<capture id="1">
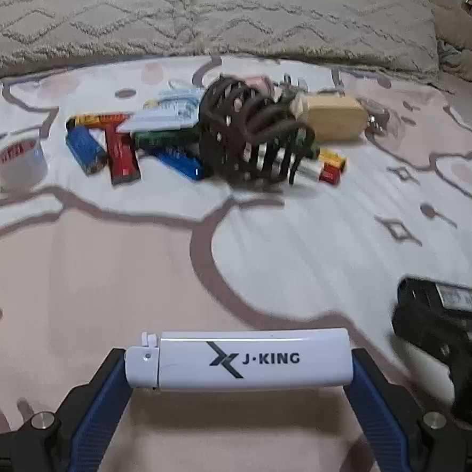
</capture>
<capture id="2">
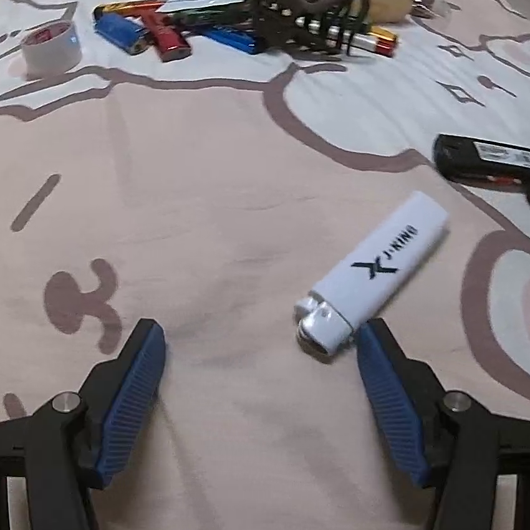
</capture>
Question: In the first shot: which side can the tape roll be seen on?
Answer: left

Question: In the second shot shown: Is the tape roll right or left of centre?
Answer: left

